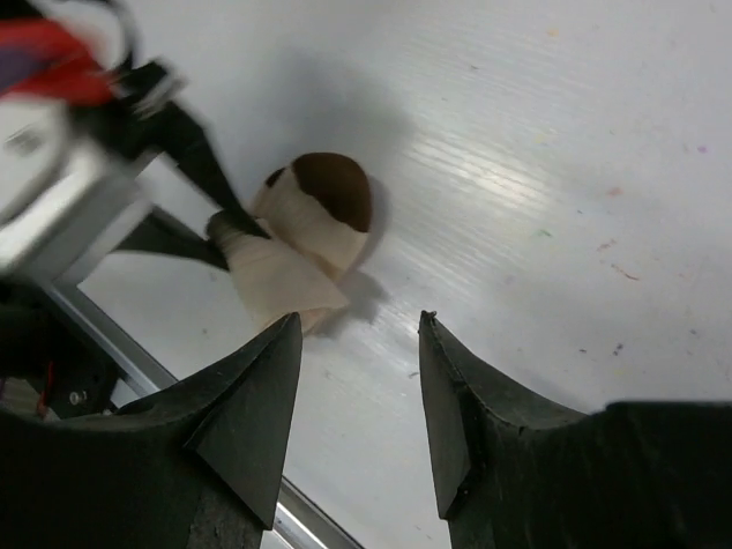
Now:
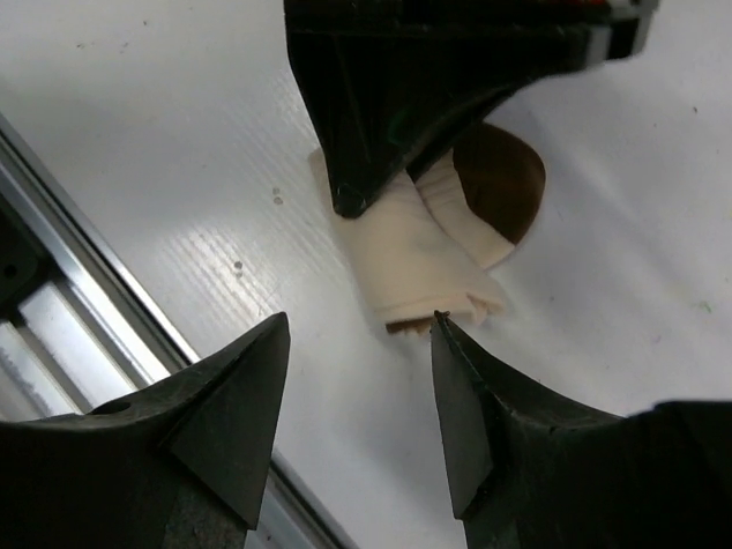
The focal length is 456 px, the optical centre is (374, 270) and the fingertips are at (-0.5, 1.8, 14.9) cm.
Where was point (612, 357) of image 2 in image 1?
[472, 310]
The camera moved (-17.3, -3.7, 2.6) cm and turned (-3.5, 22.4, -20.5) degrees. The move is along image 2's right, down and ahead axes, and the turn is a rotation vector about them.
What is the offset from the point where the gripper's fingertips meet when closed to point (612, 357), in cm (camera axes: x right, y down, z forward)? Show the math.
Match in image 1: (472, 310)
Lens distortion: small
With the camera's turn undone = (472, 310) rotated by (3.5, -22.4, 20.5) degrees = (280, 282)
Shift in x = 280 - 612 = -332 px
Pixels from centre = 280 - 374 = -94 px
Depth = (focal length * move right - pixels from centre * move ahead) / shift = (456 * (-17.3) - (-94) * 2.6) / (-332) = (-7888.8 - (-244.4)) / (-332) = -7644.4 / (-332) = 23.0 cm
Right of the camera = (x - centre x) * depth / focal length = (612 - 374) * 23.0 / 456 = 12.0 cm
Down from the camera = (y - centre y) * depth / focal length = (357 - 270) * 23.0 / 456 = 4.4 cm
Offset = (right, down, depth) - fingertips = (12.0, 4.4, 23.0) - (-0.5, 1.8, 14.9) = (12.5, 2.6, 8.1) cm
Between the fingers? no
